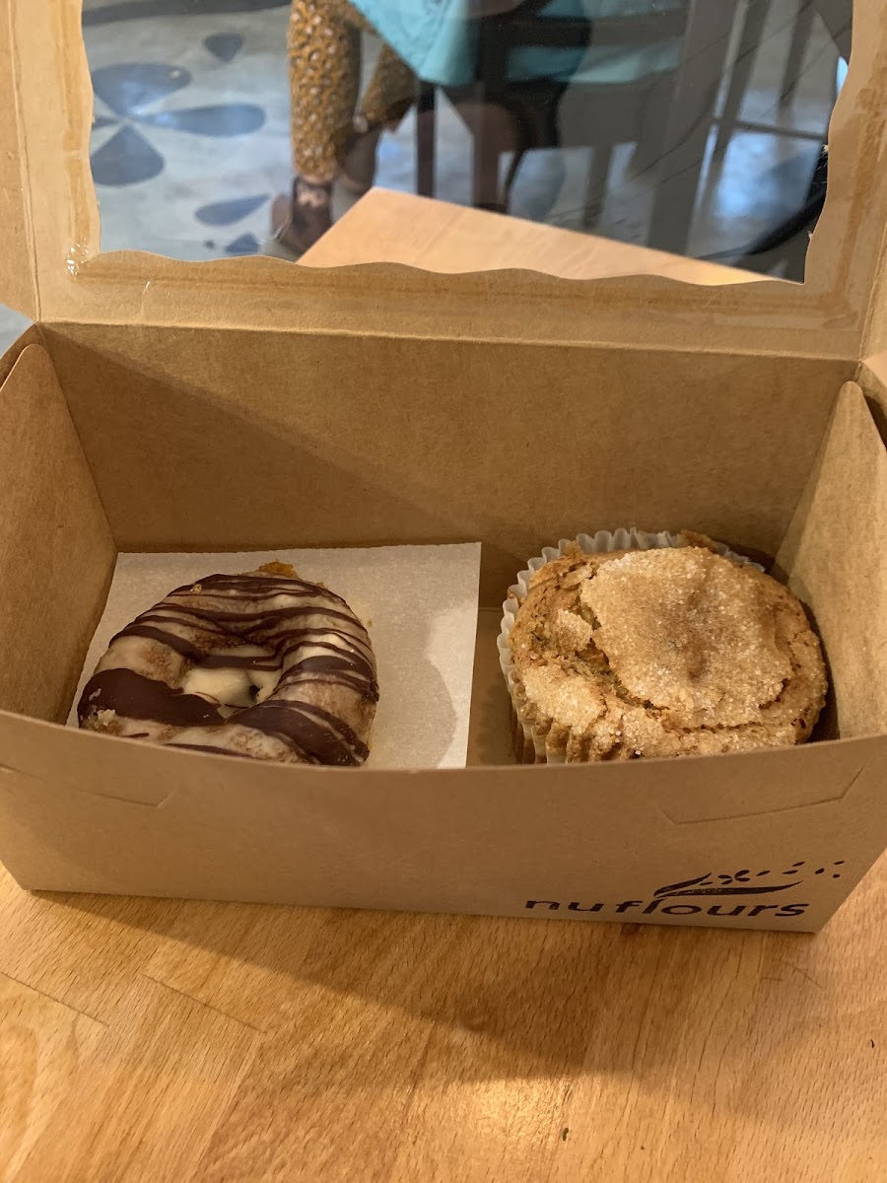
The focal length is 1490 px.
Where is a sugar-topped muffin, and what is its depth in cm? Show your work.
Pixel: (660, 658)
Edge pixels: (511, 656), (821, 658)
Apparent size = √((821 − 511)² + (658 − 656)²) = 310 px
Real size ≈ 8.4 cm
Distance from the camera = focal length × real size ÷ apparent size = 1490 × 8.4 ÷ 310 = 40.4 cm
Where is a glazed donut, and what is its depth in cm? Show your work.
Pixel: (242, 672)
Edge pixels: (91, 676), (375, 672)
Apparent size = √((375 − 91)² + (676 − 672)²) = 284 px
Real size ≈ 7.8 cm
Distance from the camera = focal length × real size ÷ apparent size = 1490 × 7.8 ÷ 284 = 40.9 cm
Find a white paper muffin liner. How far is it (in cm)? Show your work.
Pixel: (520, 591)
Edge pixels: (515, 753), (632, 528)
Apparent size = √((632 − 515)² + (753 − 528)²) = 254 px
Real size ≈ 7.5 cm
Distance from the camera = focal length × real size ÷ apparent size = 1490 × 7.5 ÷ 254 = 44.0 cm
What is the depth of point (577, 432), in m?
0.429
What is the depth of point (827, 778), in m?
0.317
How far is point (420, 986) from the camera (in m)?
0.361
